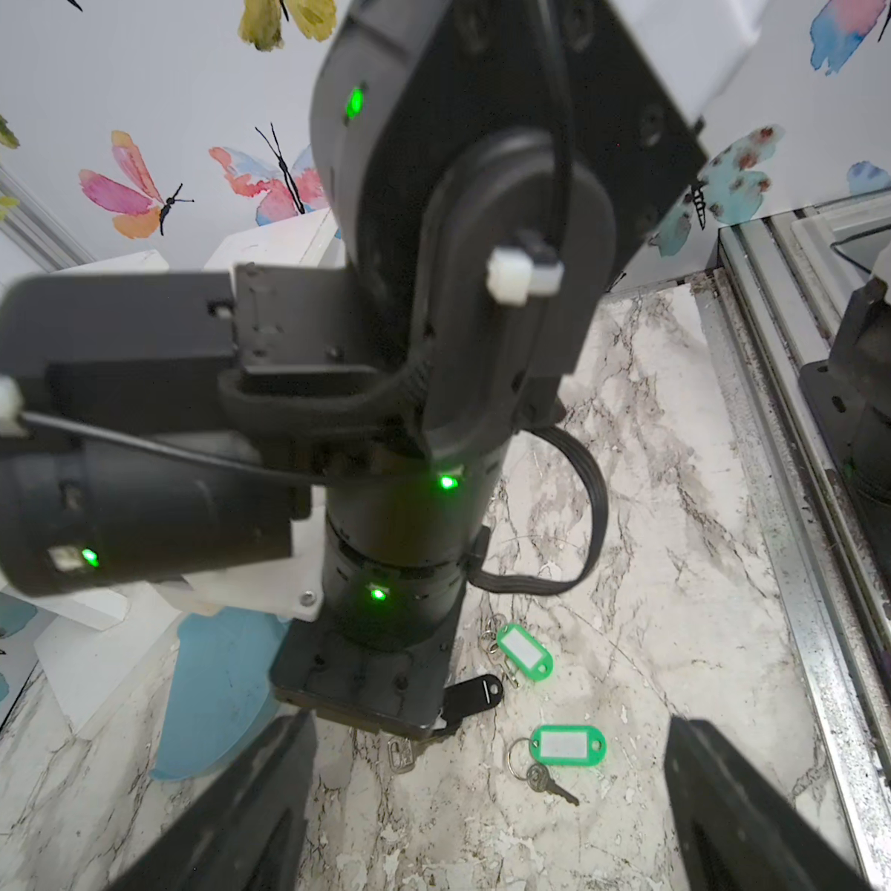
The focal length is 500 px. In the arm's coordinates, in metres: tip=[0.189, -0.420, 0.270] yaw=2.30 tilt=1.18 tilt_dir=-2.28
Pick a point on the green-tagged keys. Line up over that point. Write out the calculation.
Green-tagged keys: pixel (566, 745)
Going straight down, the gripper lands at: (631, 842)
Error right in the image: about -0.032 m
Error up in the image: about 0.047 m
Image right, in the arm's axes = (cos(yaw), sin(yaw)) = (cos(2.30), sin(2.30)) = (-0.666, 0.746)
Image up, in the arm's axes = (-sin(yaw), cos(yaw)) = (-0.746, -0.666)
Move = error right * image right + error up * image up = -0.032 * (-0.666, 0.746) + 0.047 * (-0.746, -0.666) = (-0.014, -0.055) m
Target = tip + move = (0.189, -0.420) + (-0.014, -0.055) = (0.175, -0.475) m
Distance to move = sqrt((-0.014)^2 + (-0.055)^2) = 0.057 m
Lined up already (within 0.02 m)? 0.057 >= 0.02, so no
